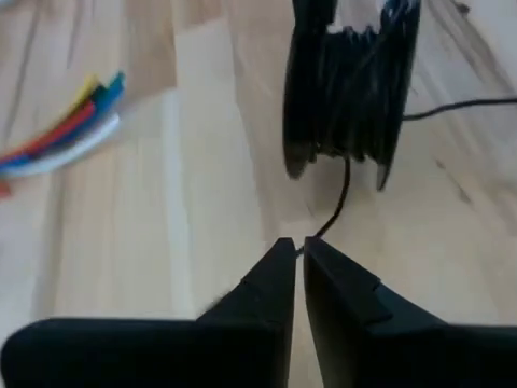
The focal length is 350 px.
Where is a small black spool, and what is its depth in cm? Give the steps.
Position in the image: (348, 66)
Opposite edges: (285, 85), (407, 96)
Apparent size = √((407 - 285)² + (96 - 85)²) = 122 px
Actual size ≈ 4.2 cm
Distance = focal length × actual size / apparent size = 350 × 4.2 / 122 = 12.0 cm
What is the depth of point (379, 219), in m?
0.150
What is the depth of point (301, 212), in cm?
16.1
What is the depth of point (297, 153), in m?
0.137
